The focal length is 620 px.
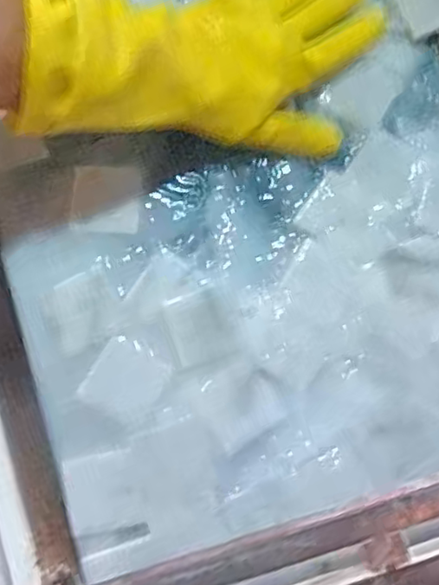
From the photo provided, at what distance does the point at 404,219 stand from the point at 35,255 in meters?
0.272

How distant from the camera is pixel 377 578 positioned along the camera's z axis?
322mm

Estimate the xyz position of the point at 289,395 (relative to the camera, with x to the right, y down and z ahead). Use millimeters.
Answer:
(50, 72, 450)

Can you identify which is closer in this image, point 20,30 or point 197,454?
point 20,30

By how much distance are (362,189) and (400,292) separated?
0.267 ft

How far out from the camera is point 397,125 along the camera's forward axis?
1.510 feet

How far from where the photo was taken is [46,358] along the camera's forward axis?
1.482 feet

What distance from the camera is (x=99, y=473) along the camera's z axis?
1.458 feet

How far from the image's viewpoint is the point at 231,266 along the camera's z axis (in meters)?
0.458

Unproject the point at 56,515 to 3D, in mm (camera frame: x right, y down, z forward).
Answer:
(-111, 150, 446)

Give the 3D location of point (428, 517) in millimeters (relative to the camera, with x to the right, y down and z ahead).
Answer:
(105, 112, 325)

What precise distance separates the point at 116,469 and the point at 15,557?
0.089 metres

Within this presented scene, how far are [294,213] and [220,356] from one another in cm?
11.8

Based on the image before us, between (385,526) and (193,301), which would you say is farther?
(193,301)

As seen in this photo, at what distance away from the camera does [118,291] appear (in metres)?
0.454

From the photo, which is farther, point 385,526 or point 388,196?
point 388,196

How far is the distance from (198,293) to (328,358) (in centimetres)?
10.3

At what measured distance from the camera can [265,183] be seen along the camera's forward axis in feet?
1.513

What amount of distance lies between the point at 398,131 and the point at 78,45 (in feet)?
0.811

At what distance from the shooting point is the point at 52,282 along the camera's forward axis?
1.484 ft

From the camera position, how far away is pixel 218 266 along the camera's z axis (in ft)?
1.502
